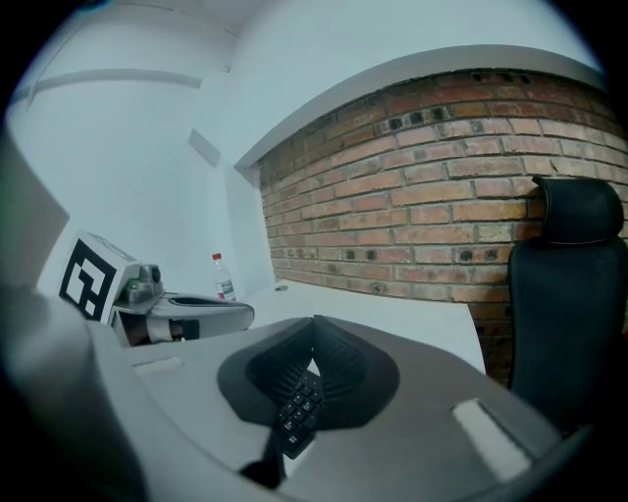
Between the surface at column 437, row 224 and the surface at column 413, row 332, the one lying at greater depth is the surface at column 437, row 224.
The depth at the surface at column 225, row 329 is 12.2cm.
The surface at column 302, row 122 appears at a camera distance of 45.6cm.
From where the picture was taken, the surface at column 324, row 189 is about 55.1cm away.
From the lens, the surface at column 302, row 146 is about 57.2cm away.
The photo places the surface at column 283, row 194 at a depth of 70.0cm.
